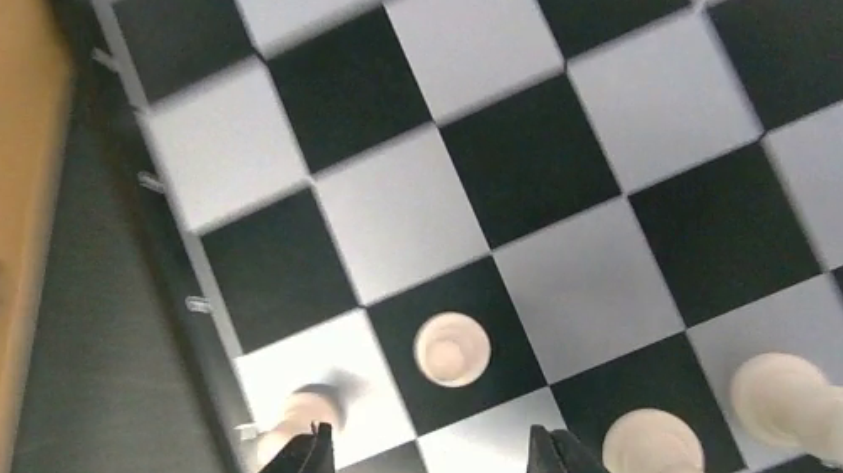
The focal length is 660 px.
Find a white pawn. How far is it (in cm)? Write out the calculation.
Position in the image: (786, 404)
Edges: (814, 455), (840, 388)
Span in the image = sqrt((840 - 814)^2 + (455 - 388)^2) = 72 px
Real span: about 1.2 cm
Distance = focal length * real span / span in the image = 660 * 1.2 / 72 = 11.0 cm
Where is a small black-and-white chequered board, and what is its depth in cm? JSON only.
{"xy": [604, 93], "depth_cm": 14.5}
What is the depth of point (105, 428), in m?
0.172
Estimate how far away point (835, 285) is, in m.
0.137
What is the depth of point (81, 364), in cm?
17.4
